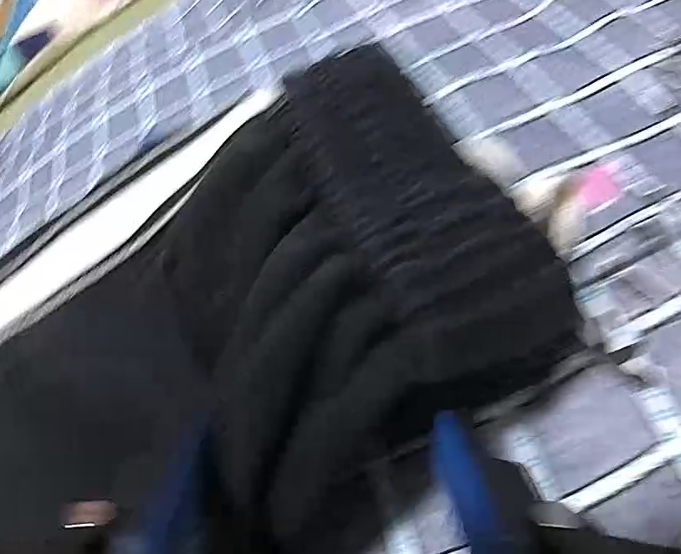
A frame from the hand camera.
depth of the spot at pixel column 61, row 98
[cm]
Its depth is about 46.4 cm.

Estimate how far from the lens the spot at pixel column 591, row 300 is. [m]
That's 0.152 m.

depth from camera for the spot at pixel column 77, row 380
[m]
Approximately 0.189 m.

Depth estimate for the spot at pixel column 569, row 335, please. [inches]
Close to 4.8 in.

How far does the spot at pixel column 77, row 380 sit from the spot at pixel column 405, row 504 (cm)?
~13.8 cm

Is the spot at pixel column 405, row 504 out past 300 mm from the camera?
no

